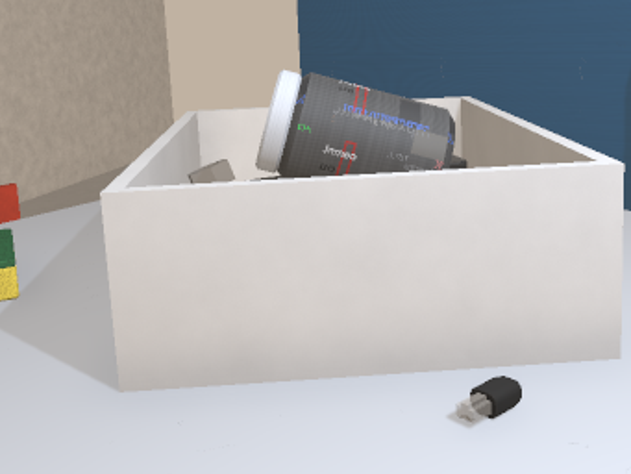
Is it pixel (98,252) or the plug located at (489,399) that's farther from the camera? pixel (98,252)
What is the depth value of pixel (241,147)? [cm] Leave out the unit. 83.6
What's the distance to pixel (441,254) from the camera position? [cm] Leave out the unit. 46.7
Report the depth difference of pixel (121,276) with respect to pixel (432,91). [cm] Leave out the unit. -63.7
